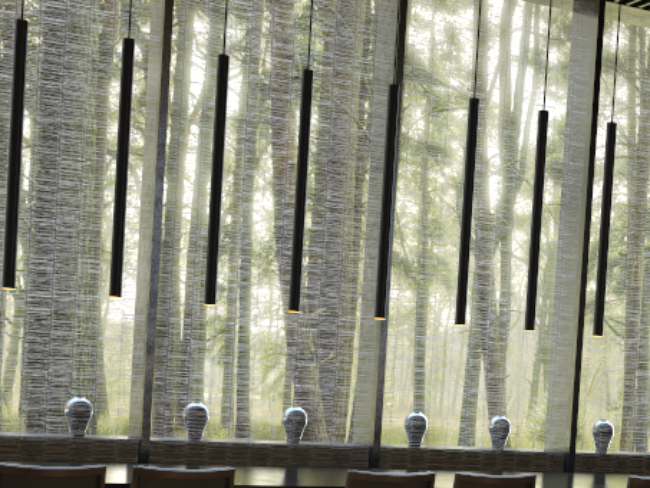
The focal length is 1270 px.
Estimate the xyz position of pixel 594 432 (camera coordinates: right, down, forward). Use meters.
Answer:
(1.93, 1.34, 8.93)

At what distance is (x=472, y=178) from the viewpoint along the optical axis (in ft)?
23.5

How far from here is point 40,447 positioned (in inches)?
293

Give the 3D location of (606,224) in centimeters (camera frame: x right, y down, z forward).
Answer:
(166, -12, 747)

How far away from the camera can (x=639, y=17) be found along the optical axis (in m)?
9.25

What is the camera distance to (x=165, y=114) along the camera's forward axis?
7.77 m

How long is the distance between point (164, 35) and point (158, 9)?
0.17 metres

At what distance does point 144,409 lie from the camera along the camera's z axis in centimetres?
760

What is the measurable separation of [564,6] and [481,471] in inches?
135

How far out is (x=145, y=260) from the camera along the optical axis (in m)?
7.72

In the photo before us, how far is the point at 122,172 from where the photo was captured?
6.44m

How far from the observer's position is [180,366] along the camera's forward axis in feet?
69.0

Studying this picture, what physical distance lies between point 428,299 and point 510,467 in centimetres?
1421

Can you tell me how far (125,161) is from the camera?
21.2ft

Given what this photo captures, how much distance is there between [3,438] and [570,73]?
447 cm

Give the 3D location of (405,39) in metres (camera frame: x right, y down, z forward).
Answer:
(0.52, -1.30, 8.37)
